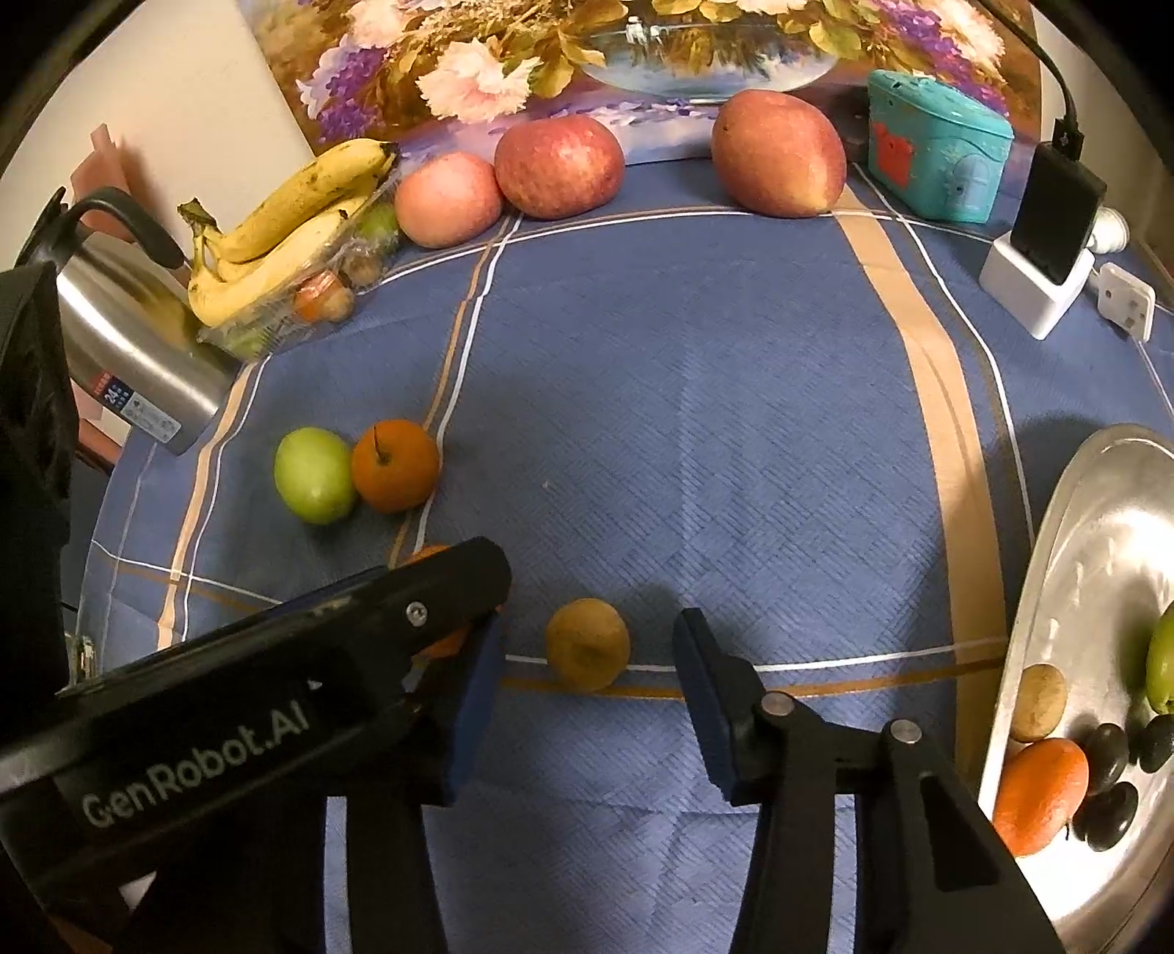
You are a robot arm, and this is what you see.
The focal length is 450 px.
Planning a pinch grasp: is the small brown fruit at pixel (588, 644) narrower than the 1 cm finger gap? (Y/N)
N
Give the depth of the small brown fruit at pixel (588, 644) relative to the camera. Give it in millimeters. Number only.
119
